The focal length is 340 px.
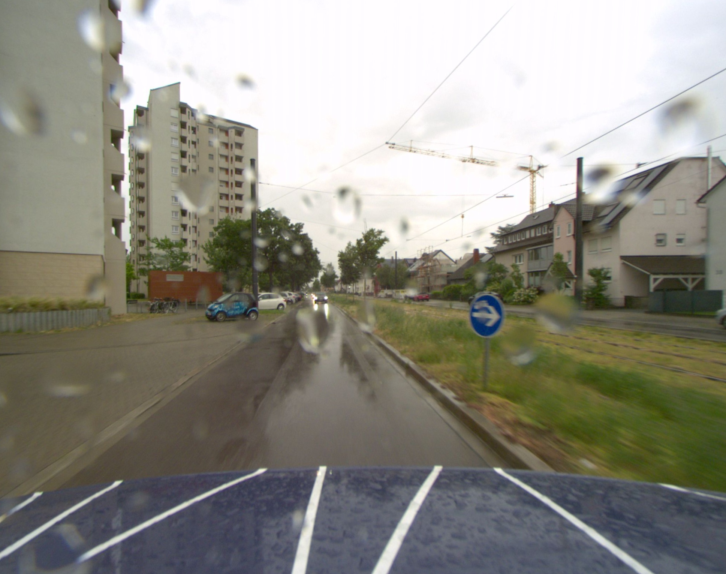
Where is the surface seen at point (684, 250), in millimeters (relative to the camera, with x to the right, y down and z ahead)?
(25853, -2938, 31638)

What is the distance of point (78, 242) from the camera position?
1412 cm

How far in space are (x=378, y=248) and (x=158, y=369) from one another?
1734cm

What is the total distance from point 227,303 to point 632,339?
54.6ft

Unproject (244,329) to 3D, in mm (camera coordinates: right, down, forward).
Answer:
(-5331, 1861, 14400)

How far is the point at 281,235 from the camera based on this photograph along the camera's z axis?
36312 mm

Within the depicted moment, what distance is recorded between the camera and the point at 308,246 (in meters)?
33.7

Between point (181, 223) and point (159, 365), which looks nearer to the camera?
point (159, 365)

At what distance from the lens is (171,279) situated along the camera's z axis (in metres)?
34.4

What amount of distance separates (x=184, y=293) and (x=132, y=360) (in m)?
31.0

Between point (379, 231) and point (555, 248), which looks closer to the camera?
point (379, 231)

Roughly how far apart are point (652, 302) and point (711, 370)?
1769 centimetres

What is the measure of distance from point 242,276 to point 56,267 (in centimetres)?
2747

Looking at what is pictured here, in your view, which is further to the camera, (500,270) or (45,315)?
(500,270)

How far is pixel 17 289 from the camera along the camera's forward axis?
12.8 m

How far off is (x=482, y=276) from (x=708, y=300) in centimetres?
2443

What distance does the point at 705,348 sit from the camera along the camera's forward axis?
10.8 meters

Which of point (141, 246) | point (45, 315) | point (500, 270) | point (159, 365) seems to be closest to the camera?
point (159, 365)

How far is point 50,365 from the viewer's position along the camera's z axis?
678 cm

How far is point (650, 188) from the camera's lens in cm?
3141

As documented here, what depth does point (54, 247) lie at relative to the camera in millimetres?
13591

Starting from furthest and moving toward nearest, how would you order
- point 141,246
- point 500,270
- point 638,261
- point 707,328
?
1. point 141,246
2. point 500,270
3. point 638,261
4. point 707,328

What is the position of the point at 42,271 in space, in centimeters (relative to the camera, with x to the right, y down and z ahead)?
(-1414, -68, 1332)
